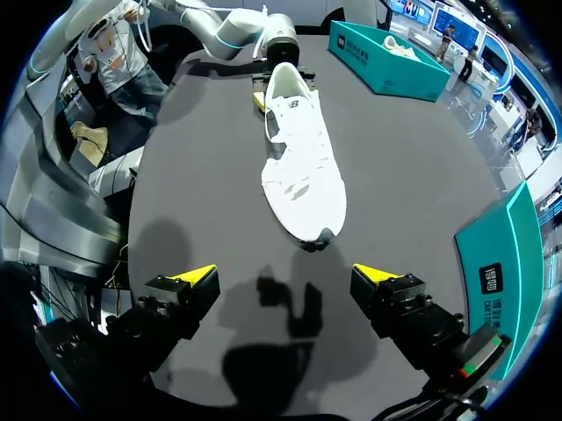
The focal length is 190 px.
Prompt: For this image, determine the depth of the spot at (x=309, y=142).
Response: 224 mm

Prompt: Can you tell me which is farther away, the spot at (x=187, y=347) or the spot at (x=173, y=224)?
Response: The spot at (x=173, y=224)

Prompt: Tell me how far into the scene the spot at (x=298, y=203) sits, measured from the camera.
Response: 219 mm

